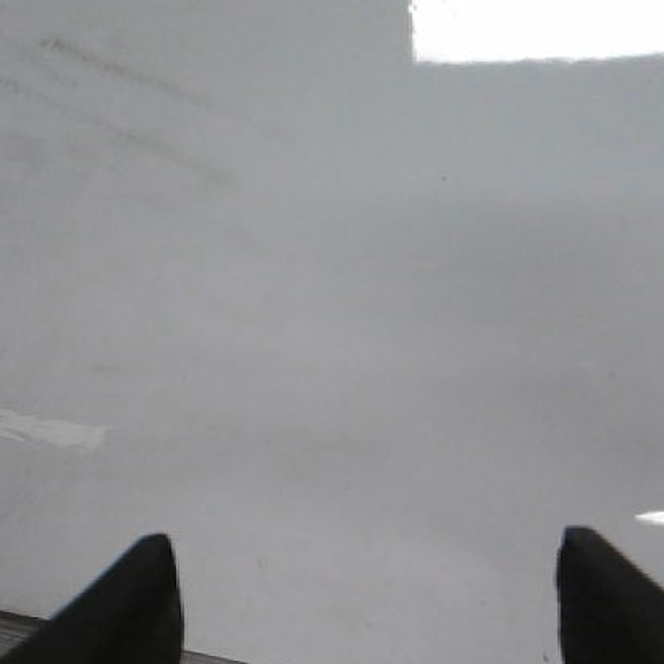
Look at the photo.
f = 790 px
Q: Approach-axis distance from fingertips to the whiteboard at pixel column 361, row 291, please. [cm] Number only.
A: 17.3
